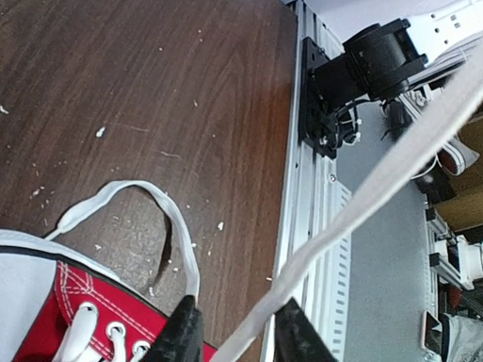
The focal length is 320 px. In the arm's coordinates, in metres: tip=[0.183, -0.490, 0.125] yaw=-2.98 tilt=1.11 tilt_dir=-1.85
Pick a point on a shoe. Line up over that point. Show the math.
Shoe: at (15, 296)
Going straight down, the gripper lands at: (139, 304)
Error right in the picture ≈ -0.064 m
Error up in the picture ≈ -0.006 m (measured parallel to the ground, though from here the point appears above the landing spot)
Picture right, in the arm's axes = (cos(yaw), sin(yaw)) = (cos(-2.98), sin(-2.98)) = (-0.987, -0.161)
Picture up, in the arm's axes = (-sin(yaw), cos(yaw)) = (0.161, -0.987)
Move = error right · picture right + error up · picture up = -0.064 · (-0.987, -0.161) + (-0.006) · (0.161, -0.987) = (0.062, 0.016) m
New position = tip + move = (0.183, -0.490) + (0.062, 0.016) = (0.245, -0.474) m
Length of the move = √(0.062² + 0.016²) = 0.064 m
Lined up before moving (within 0.02 m)? 0.064 ≥ 0.02, so no
